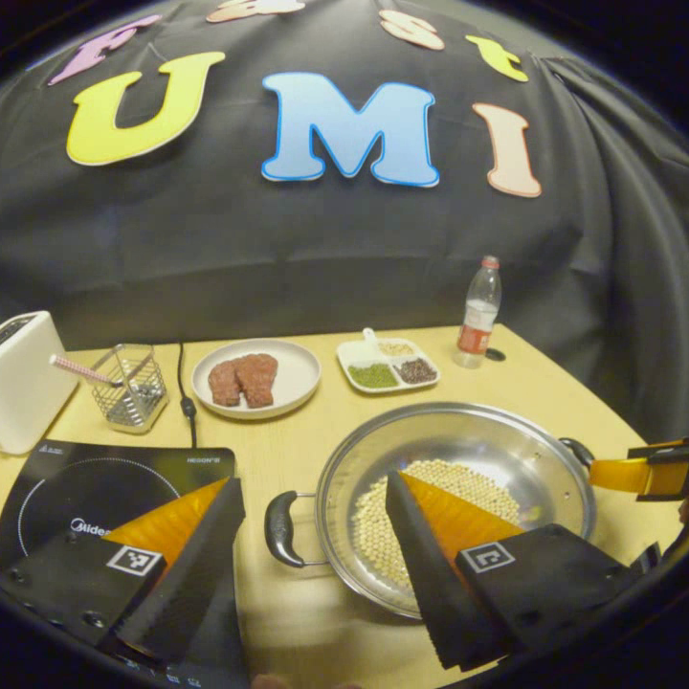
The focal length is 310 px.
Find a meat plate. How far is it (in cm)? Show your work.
Pixel: (297, 376)
Edge pixels: (191, 379), (319, 379)
Size in the image = 319 - 191 = 128 px
True size: about 22.2 cm
Depth = focal length * true size / size in the image = 310 * 22.2 / 128 = 53.8 cm
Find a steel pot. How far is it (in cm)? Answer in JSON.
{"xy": [476, 436], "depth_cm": 31.6}
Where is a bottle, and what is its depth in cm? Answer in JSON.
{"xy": [484, 293], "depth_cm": 47.6}
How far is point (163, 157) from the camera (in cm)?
42.7
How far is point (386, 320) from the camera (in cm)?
68.1
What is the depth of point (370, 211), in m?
0.548
